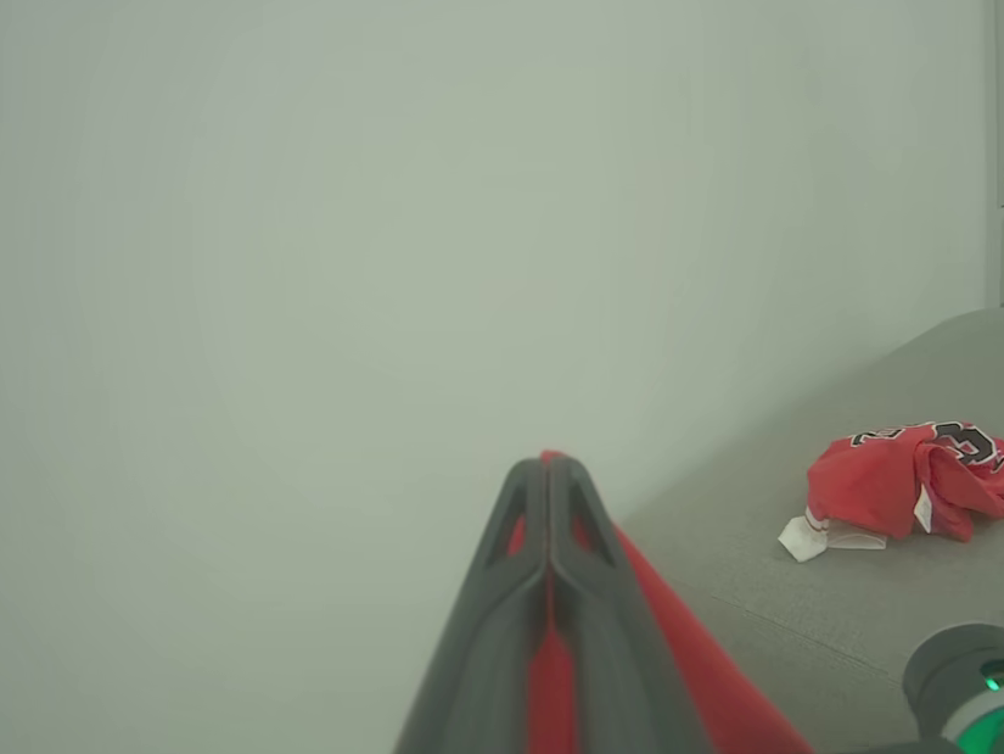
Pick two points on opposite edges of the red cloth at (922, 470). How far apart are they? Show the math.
Real size: about 8.8 cm
Opposite edges: (921, 525), (924, 424)
Size in the image = sqrt((924 - 921)^2 + (525 - 424)^2) = 101 px
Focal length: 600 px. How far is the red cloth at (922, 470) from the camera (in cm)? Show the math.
Depth = focal length * real size / size in the image = 600 * 8.8 / 101 = 52.3 cm
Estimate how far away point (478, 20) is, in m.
0.656
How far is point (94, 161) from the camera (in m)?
0.477
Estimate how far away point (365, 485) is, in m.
0.683
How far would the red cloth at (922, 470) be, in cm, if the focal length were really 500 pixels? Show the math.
Depth = focal length * real size / size in the image = 500 * 8.8 / 101 = 43.6 cm
